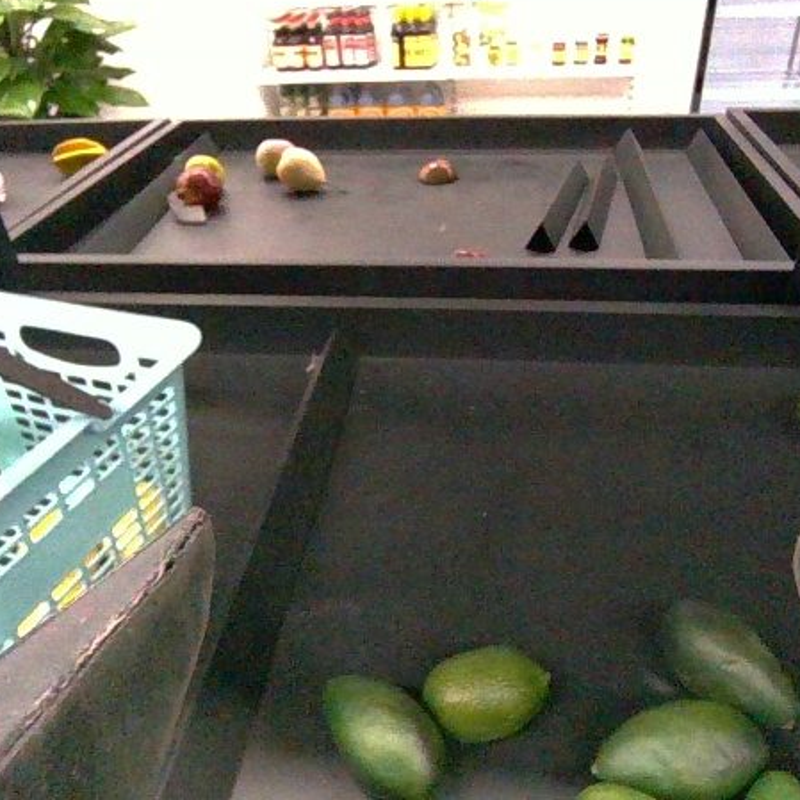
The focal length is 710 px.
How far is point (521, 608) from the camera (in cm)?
57.3
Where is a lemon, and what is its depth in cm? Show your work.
Position in the image: (487, 692)
Endpoints: (446, 730), (522, 654)
Span in the image = √((522 − 446)² + (730 − 654)²) = 107 px
Actual span ≈ 7.0 cm
Depth = focal length × actual span / span in the image = 710 × 7.0 / 107 = 46.4 cm
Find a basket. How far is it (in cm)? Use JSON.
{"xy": [4, 506], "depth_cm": 37.3}
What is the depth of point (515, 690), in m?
0.467
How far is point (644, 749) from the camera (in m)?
0.420
